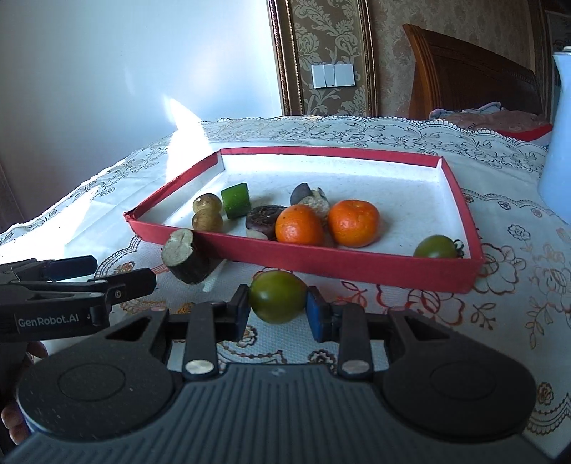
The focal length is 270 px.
1. To look directly at the wooden headboard @ 471,79, should a person sharing the camera's viewpoint turn right or left?
right
2. If someone pokes the left side of the green tomato @ 435,247 from the camera's perspective, does it slide closer or farther with respect to the dark cut cylinder @ 186,259?
farther
3. For someone facing the lens head-on, which arm, right or left, could reach the wooden headboard @ 471,79 without crossing their body?
left
4. From the camera's spot, on which side of the dark cut cylinder @ 186,259 should I tell someone to look for the green tomato @ 435,247, right or left?
right
